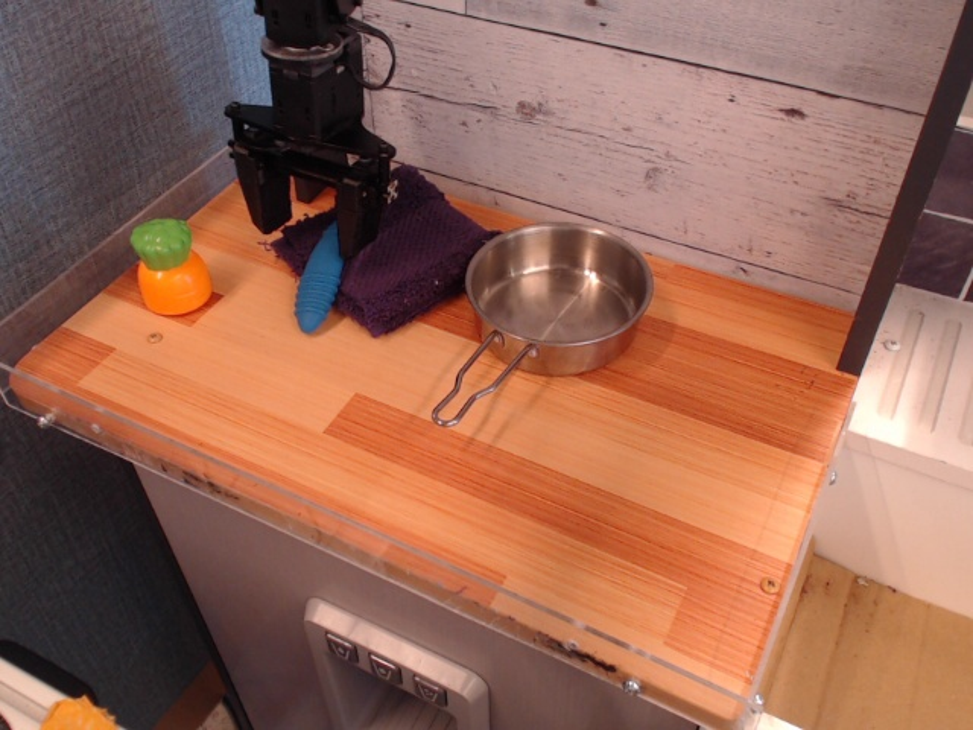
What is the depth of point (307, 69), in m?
0.448
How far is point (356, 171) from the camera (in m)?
0.477
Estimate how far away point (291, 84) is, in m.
0.458
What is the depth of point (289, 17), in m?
0.436
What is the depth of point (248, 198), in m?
0.511
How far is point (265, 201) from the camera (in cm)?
51.5
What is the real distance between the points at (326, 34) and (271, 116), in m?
0.065
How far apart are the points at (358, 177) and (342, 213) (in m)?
0.023
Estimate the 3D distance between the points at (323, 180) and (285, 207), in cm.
5.3
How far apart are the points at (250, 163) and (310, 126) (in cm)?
4.9
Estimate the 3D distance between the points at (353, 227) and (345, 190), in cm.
2.1
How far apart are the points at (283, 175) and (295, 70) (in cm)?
8.3
